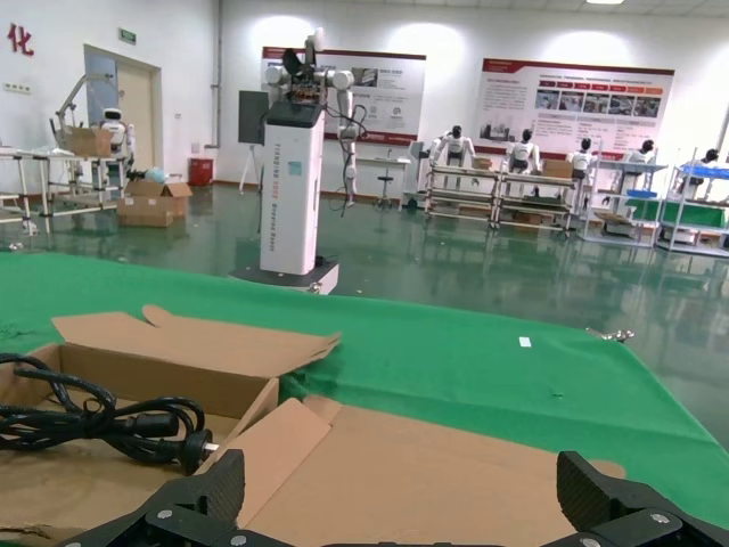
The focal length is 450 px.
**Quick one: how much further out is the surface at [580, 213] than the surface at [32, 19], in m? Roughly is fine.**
1.4 m.

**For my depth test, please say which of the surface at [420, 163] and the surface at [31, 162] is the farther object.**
The surface at [420, 163].

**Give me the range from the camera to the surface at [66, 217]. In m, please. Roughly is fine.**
4.6 m.

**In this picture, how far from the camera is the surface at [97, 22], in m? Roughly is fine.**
5.0 m.

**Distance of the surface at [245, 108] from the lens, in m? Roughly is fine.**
6.5 m.

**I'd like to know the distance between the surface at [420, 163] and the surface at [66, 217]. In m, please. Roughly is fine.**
4.4 m.

